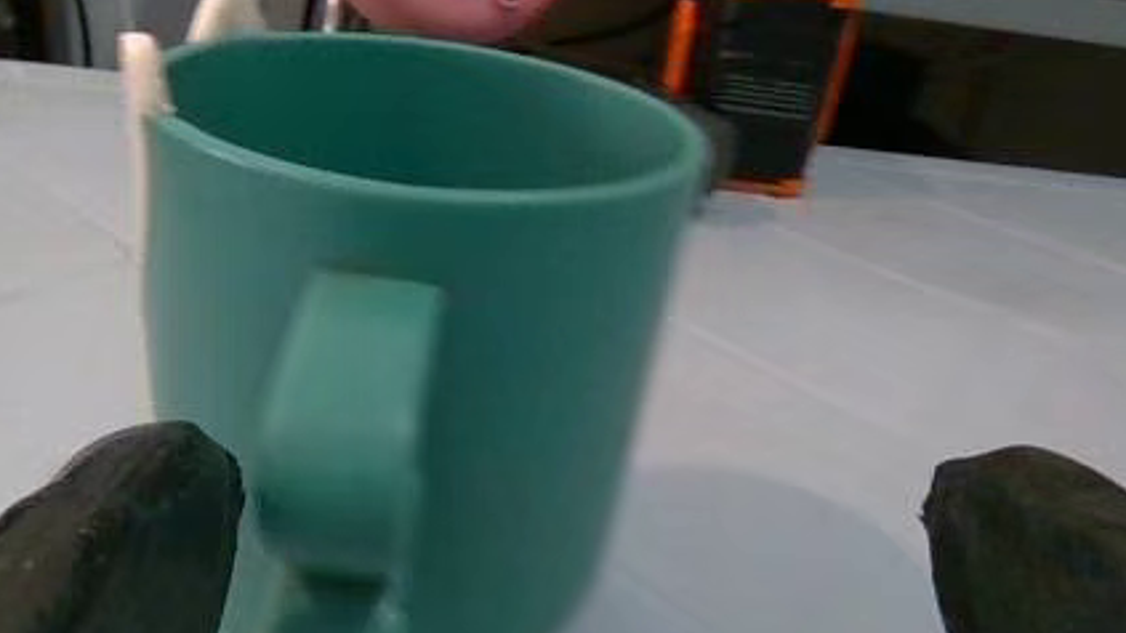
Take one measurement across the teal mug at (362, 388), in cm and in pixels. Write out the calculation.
Real span ≈ 7.1 cm
Edges: (153, 388), (642, 388)
Apparent span = 642 - 153 = 489 px
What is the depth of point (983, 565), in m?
0.092
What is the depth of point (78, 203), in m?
0.356
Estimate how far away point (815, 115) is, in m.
0.447
